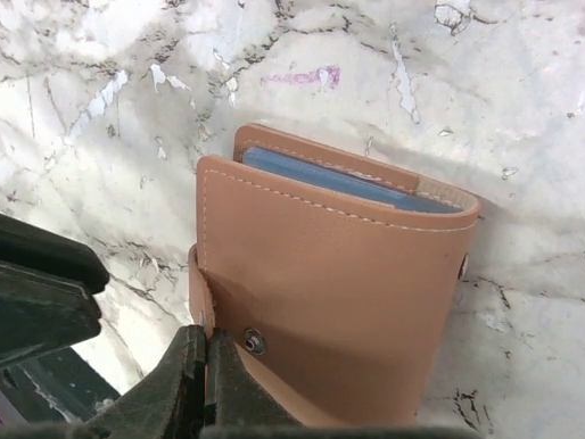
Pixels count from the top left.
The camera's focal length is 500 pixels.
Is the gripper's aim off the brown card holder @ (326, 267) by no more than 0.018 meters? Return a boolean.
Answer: false
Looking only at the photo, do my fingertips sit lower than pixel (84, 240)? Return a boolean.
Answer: true
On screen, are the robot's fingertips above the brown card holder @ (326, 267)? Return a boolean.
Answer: false
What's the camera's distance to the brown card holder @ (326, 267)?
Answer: 0.12 meters
